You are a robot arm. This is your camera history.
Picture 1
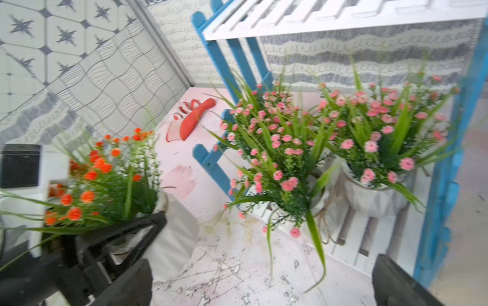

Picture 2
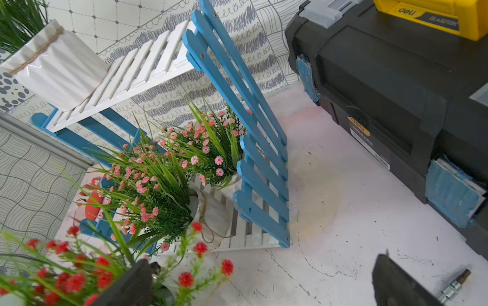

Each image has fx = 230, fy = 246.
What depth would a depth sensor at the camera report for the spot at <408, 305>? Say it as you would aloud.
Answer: seven centimetres
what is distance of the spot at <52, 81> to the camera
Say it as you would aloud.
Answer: thirty centimetres
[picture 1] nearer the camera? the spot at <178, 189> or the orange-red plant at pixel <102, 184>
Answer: the orange-red plant at pixel <102, 184>
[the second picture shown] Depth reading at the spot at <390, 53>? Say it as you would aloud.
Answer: twenty-three centimetres
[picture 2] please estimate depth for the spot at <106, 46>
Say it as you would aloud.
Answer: fifty-three centimetres
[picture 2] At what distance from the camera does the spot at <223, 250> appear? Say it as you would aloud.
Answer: forty-one centimetres
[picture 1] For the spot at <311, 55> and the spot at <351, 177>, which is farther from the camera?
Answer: the spot at <311, 55>
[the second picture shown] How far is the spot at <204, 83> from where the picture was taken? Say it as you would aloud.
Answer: fifty-nine centimetres
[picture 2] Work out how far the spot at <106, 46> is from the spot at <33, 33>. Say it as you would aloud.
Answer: twenty-six centimetres
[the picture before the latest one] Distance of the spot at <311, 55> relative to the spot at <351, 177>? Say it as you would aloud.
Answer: thirty-four centimetres
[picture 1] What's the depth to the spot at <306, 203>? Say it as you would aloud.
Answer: twenty-eight centimetres
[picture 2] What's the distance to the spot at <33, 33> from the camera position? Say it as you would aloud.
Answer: twenty-nine centimetres
